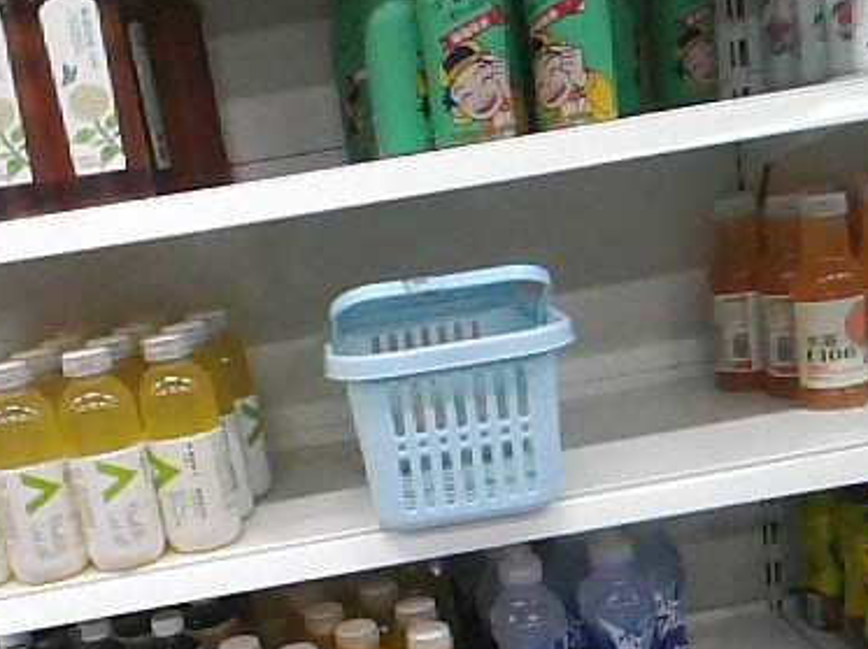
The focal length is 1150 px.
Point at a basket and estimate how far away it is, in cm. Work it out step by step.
Location: (457, 415)
Opposite edges: (352, 413), (560, 383)
Size in pixels = √((560 − 352)² + (413 − 383)²) = 210 px
Physical size ≈ 16.5 cm
Distance = focal length × physical size ÷ size in pixels = 1150 × 16.5 ÷ 210 = 90.4 cm
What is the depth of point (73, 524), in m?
0.955
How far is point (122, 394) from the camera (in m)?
0.944
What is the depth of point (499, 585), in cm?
112.1
